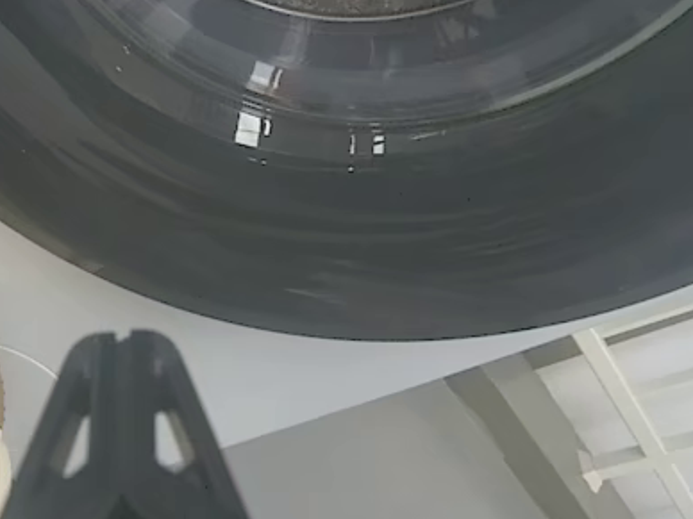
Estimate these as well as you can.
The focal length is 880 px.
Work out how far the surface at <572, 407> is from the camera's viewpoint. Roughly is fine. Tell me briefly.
Roughly 1892 mm from the viewpoint.
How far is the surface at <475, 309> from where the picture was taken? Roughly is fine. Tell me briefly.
Close to 407 mm.
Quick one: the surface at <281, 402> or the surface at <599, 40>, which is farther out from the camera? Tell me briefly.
The surface at <281, 402>, by depth.
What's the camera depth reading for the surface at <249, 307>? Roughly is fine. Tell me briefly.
Estimated at 410 mm.
